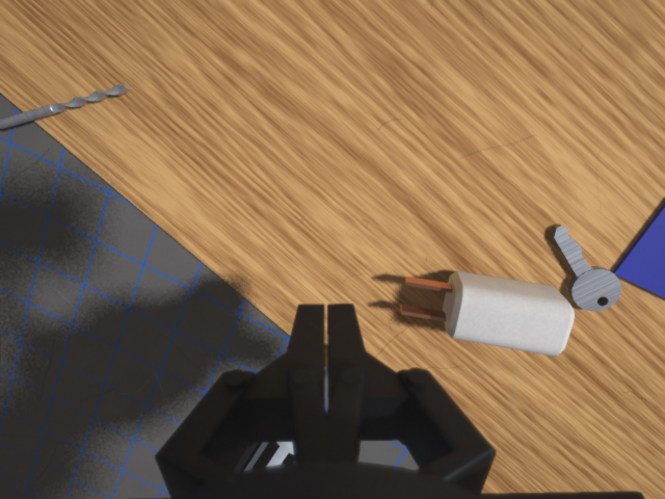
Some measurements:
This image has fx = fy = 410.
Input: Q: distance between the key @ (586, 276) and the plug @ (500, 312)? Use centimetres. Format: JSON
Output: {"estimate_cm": 4.4}
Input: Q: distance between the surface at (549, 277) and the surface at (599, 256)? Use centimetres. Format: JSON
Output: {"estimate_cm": 2.0}
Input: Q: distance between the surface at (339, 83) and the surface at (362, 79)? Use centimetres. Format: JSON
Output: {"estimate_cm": 0.9}
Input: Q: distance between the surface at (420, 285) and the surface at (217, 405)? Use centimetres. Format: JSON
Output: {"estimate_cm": 9.7}
